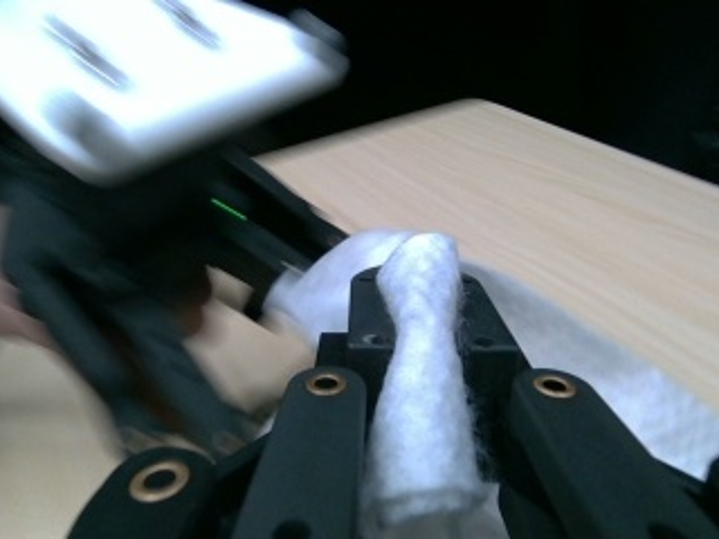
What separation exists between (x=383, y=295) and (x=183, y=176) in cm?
7.8

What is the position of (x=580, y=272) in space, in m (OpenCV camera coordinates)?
(0.160, 0.002, 0.351)

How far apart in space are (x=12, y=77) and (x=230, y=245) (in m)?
0.07

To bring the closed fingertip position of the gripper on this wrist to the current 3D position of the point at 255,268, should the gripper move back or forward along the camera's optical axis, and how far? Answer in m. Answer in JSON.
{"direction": "forward", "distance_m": 0.037}

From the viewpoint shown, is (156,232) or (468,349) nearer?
(468,349)

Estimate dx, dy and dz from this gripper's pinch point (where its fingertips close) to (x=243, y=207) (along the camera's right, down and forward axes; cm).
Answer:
(-4.6, -2.6, 4.5)

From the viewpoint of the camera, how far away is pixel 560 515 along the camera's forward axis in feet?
0.17

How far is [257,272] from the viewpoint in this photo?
15.1 cm

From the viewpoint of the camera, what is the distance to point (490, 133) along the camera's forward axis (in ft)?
1.79

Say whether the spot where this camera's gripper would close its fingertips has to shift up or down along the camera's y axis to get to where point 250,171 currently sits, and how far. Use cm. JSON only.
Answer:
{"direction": "up", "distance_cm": 3.7}

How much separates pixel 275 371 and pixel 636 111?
137.6cm

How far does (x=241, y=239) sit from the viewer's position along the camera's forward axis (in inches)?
5.79

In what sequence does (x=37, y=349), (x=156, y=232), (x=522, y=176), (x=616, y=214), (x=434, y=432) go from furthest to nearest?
(x=522, y=176) > (x=616, y=214) > (x=37, y=349) > (x=156, y=232) > (x=434, y=432)

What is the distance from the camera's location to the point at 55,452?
0.24m

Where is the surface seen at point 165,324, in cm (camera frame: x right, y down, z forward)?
(-5.0, 1.4, 12.7)

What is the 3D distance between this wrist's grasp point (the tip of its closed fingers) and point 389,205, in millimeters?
320

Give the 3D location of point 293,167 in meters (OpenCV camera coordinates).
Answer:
(-0.065, -0.101, 0.483)

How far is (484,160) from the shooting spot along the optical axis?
0.49m

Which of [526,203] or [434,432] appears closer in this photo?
[434,432]

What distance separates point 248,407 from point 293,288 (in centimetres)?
14.1

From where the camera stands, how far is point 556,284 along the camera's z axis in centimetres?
34.2

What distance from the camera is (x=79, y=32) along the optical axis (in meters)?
0.09

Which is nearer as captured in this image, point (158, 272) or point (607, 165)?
point (158, 272)

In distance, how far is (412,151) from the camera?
0.51m

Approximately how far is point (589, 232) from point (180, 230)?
34.6 cm

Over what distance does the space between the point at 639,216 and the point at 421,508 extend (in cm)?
42.3

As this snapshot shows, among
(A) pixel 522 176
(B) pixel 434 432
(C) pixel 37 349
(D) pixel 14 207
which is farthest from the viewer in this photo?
(A) pixel 522 176
